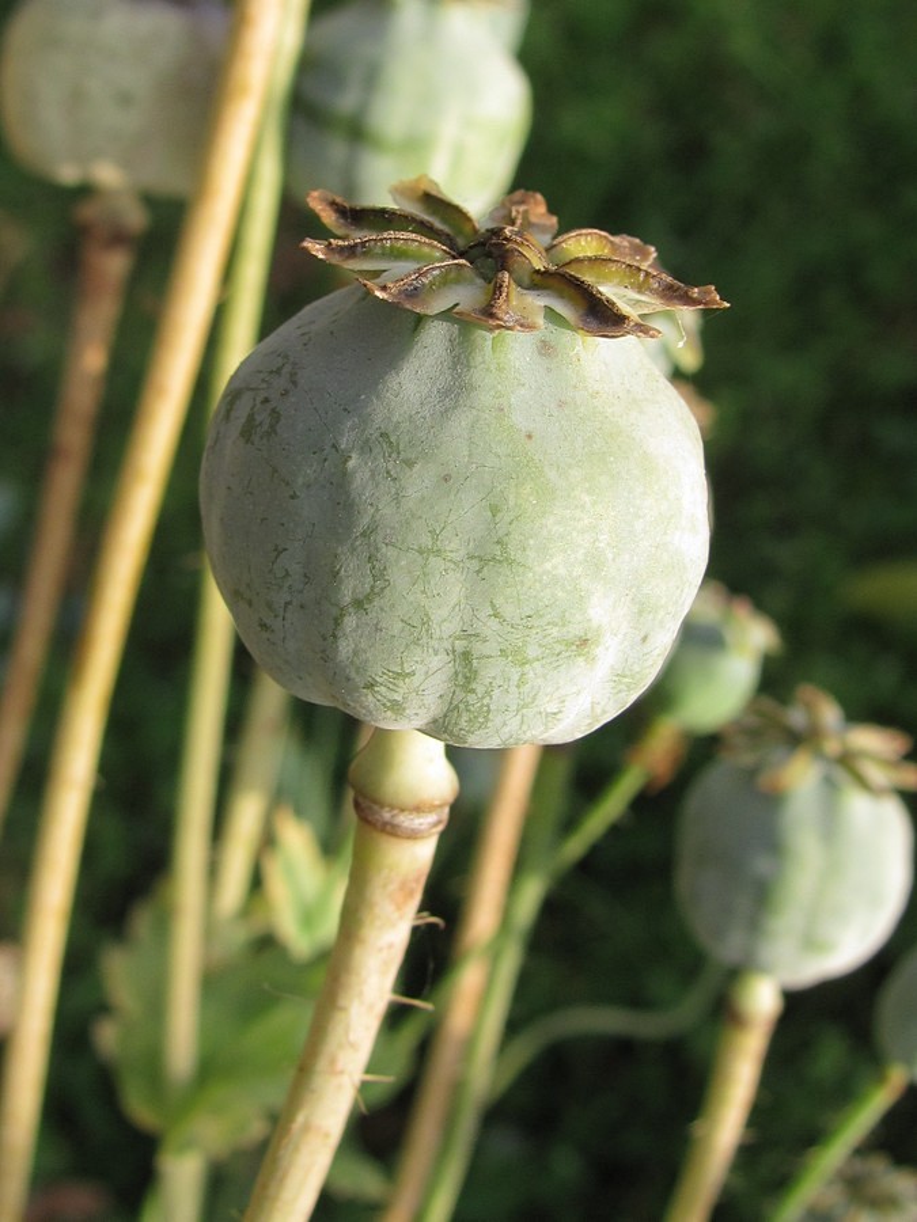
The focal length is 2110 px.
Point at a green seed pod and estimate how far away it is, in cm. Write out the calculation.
Location: (458, 482)
Opposite edges: (434, 185), (474, 743)
Span in pixels = sqrt((474 - 434)**2 + (743 - 185)**2) = 559 px
Real span ~ 4.5 cm
Depth = focal length * real span / span in pixels = 2110 * 4.5 / 559 = 17.0 cm
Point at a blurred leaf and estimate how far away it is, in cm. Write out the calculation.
Location: (230, 1035)
Opposite edges: (140, 904), (257, 1138)
Span in pixels = sqrt((257 - 140)**2 + (1138 - 904)**2) = 262 px
Real span ~ 3.6 cm
Depth = focal length * real span / span in pixels = 2110 * 3.6 / 262 = 29.0 cm
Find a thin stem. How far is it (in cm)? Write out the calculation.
Location: (250, 793)
Opposite edges: (226, 918), (272, 679)
Span in pixels = sqrt((272 - 226)**2 + (918 - 679)**2) = 243 px
Real span ~ 3.8 cm
Depth = focal length * real span / span in pixels = 2110 * 3.8 / 243 = 33.0 cm
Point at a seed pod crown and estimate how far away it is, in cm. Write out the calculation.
Location: (499, 262)
Opposite edges: (307, 238), (723, 307)
Span in pixels = sqrt((723 - 307)**2 + (307 - 238)**2) = 422 px
Real span ~ 3.5 cm
Depth = focal length * real span / span in pixels = 2110 * 3.5 / 422 = 17.5 cm
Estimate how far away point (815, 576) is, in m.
0.44
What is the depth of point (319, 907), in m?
0.31
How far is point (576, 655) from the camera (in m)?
0.17
